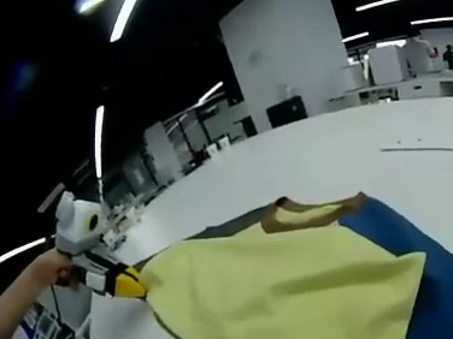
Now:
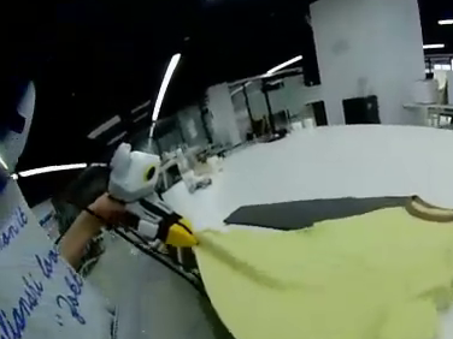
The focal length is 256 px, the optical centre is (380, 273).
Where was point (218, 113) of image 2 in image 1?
[158, 154]
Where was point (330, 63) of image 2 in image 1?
[248, 76]
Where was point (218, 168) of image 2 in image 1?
[138, 219]
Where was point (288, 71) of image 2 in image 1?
[219, 95]
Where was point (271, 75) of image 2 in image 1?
[203, 103]
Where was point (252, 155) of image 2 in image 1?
[168, 195]
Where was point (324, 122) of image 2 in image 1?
[256, 137]
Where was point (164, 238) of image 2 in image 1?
moved
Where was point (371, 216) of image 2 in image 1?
[217, 253]
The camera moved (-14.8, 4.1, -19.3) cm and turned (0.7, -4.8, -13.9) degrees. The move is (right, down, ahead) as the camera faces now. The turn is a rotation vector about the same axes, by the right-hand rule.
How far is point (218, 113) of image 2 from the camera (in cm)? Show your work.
Match in image 1: (158, 154)
Lens distortion: too large to triangulate
Depth ≈ 434.8 cm
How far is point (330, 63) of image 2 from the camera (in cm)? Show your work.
Match in image 1: (248, 76)
Lens distortion: too large to triangulate
Depth ≈ 240.1 cm
